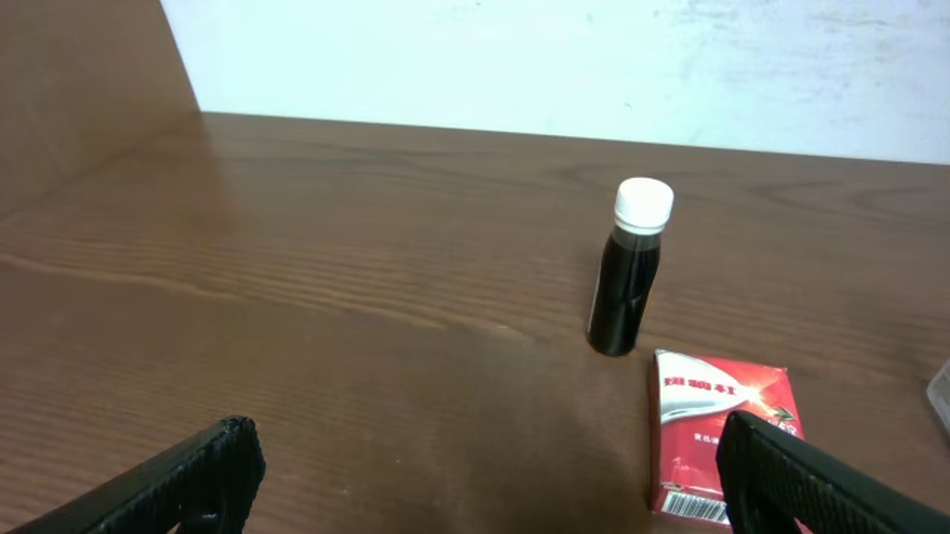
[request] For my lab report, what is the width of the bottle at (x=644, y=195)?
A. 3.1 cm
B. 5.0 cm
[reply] A
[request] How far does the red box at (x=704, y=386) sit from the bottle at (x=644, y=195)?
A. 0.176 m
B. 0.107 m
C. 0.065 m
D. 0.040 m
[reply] B
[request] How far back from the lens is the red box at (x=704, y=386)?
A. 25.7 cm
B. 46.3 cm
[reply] A
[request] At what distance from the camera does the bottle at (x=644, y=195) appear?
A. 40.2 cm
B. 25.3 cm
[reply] B
